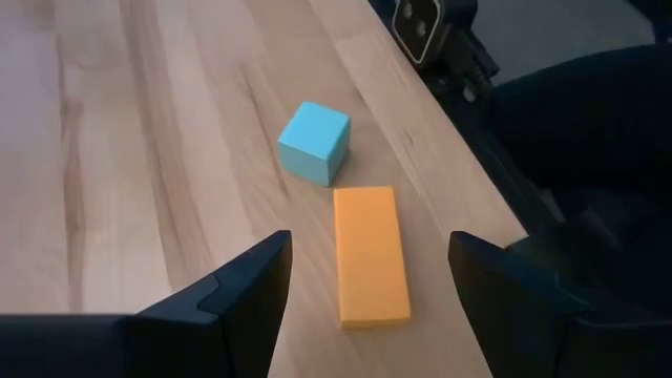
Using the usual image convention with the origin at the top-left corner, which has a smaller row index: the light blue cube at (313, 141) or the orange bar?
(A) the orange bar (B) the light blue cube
(B) the light blue cube
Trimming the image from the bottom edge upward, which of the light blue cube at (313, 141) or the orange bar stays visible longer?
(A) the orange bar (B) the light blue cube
(B) the light blue cube
